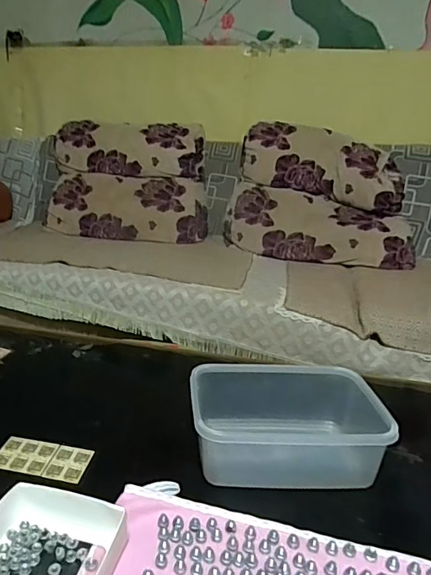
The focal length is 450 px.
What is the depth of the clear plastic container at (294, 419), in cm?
61.1
